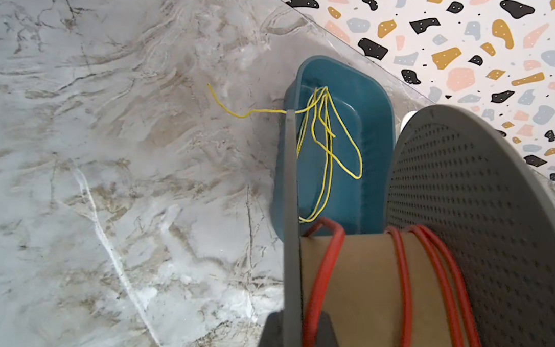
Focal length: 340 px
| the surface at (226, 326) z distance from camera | 387mm |
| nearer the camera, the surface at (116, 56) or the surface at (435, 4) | the surface at (116, 56) |
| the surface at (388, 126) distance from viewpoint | 484mm |
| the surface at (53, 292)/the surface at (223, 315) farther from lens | the surface at (223, 315) |
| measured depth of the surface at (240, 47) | 469mm |
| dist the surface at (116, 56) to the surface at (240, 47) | 156mm |
